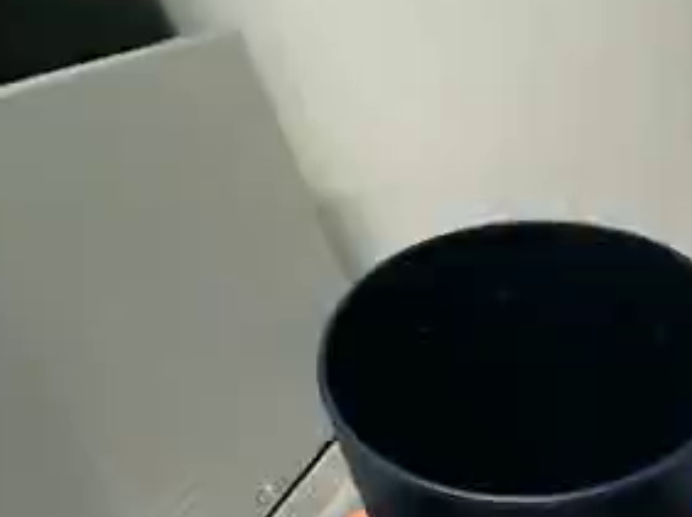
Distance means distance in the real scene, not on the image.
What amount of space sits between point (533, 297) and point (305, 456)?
1.207 feet

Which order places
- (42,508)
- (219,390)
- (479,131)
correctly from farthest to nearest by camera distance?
(479,131) → (219,390) → (42,508)

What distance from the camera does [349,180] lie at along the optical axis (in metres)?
0.58

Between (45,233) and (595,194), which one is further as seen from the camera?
(595,194)

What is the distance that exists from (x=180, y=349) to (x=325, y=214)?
243 mm

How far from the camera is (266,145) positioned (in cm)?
48.8

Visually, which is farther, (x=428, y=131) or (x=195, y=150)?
(x=428, y=131)

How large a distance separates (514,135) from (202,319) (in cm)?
26.3

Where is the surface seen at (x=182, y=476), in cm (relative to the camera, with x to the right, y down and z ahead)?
(-10.1, 13.8, 39.9)

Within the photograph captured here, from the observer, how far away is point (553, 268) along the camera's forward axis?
139mm

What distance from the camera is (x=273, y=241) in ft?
1.57

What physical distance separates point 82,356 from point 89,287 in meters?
0.04

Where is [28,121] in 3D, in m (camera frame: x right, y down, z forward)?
(-0.148, -0.062, 0.370)

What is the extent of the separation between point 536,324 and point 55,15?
0.37 m

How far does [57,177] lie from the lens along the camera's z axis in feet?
1.23

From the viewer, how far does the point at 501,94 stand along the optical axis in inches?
18.34

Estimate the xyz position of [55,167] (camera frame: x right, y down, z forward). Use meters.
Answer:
(-0.140, -0.041, 0.375)

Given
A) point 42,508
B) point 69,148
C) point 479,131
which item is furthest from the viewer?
point 479,131

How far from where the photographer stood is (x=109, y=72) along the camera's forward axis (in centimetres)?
40.7

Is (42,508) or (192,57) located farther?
(192,57)

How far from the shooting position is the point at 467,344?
0.488 feet

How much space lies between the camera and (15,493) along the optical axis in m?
0.33

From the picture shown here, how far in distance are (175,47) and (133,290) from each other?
0.15m
